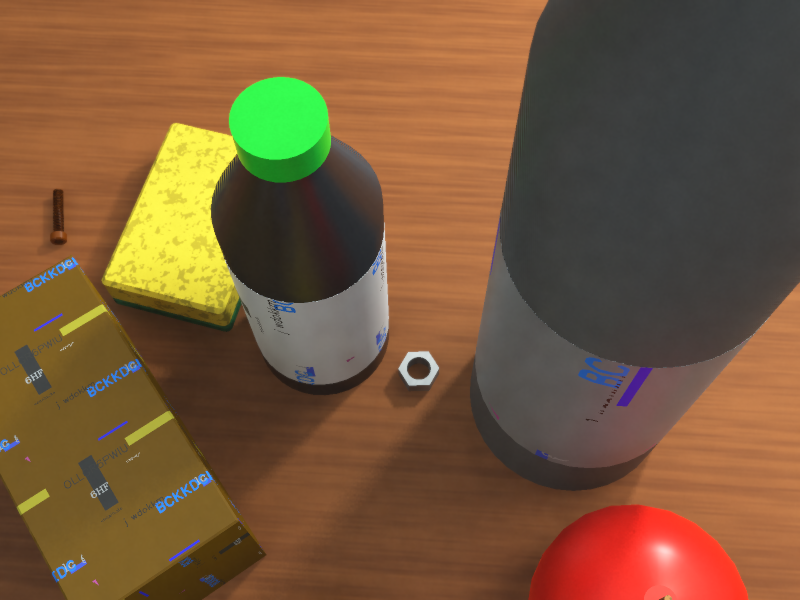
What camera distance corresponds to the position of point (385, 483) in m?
0.416

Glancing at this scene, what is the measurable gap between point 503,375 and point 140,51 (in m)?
0.295

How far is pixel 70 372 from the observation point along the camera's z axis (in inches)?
14.18

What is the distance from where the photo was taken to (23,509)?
339mm

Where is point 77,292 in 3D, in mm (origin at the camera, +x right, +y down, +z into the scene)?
(-127, -3, 374)

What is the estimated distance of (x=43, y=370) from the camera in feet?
1.183

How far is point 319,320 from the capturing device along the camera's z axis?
355 mm

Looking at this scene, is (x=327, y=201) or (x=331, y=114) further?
(x=331, y=114)

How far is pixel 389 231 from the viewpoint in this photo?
0.468 metres

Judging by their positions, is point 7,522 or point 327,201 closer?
point 327,201

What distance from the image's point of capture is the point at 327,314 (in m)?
0.352

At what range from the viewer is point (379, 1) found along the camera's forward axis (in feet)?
1.729

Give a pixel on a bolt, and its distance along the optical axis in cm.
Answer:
(58, 219), 46.5 cm

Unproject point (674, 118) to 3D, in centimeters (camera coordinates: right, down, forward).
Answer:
(5.5, -3.6, 19.1)

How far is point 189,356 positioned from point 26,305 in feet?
0.289

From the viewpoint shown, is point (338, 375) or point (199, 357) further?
point (199, 357)

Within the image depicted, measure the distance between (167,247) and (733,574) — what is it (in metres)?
0.275

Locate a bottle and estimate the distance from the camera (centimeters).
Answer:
(303, 239), 31.3 centimeters

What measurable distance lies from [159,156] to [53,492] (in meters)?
0.181
